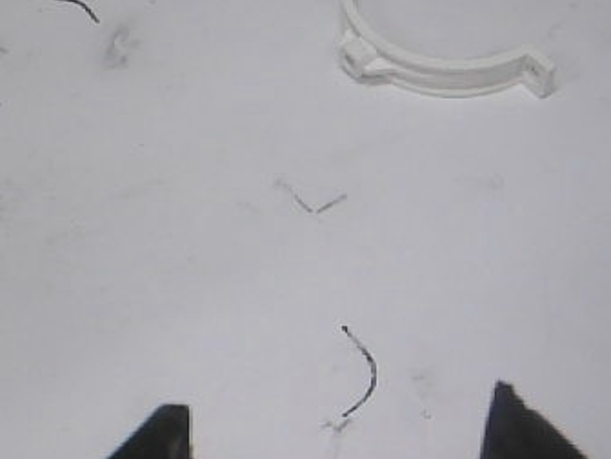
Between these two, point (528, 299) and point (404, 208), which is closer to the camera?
point (528, 299)

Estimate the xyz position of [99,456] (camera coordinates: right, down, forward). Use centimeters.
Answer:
(-8.2, 9.1, 35.8)

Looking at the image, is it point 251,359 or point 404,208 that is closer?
point 251,359

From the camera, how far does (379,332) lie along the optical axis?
38.2 cm

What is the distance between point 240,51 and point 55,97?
9.8 cm

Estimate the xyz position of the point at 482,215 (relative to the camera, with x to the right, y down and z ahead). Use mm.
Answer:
(83, -6, 413)

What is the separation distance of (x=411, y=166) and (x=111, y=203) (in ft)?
0.473

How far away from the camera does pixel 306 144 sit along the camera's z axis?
442 millimetres

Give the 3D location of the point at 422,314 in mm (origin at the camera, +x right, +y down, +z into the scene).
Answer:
(51, 37, 386)

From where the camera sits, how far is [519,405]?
0.377 ft

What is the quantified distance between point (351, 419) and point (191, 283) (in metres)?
0.097

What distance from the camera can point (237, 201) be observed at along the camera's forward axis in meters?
0.425

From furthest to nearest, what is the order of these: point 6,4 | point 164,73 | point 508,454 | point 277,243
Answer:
point 6,4, point 164,73, point 277,243, point 508,454

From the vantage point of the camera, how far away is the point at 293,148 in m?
0.441

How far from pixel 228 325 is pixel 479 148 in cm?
15.1

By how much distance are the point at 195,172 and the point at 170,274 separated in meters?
0.058

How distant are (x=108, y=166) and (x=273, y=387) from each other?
144 mm

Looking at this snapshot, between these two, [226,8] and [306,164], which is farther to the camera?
[226,8]

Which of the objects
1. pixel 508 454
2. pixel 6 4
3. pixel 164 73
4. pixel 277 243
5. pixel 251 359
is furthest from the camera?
pixel 6 4

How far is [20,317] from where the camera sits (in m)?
0.396

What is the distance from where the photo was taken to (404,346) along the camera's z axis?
1.237ft

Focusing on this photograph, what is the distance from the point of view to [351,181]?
428mm

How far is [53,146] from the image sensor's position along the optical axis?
44.9 cm
